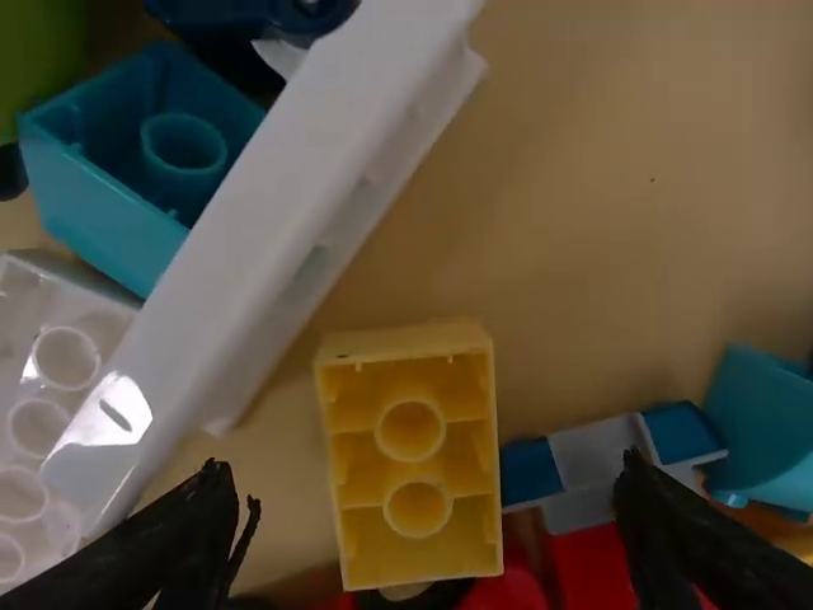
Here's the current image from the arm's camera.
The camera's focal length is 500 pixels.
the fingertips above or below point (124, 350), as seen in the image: below
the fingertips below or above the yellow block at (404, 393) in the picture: below
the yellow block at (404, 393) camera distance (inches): 4
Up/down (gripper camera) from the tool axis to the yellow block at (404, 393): up
